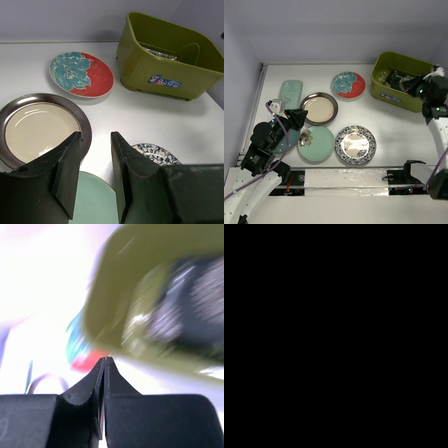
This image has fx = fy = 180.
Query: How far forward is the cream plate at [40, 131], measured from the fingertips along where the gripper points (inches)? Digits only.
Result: 6.5
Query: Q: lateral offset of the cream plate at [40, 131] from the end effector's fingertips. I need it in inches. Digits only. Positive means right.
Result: -5.6
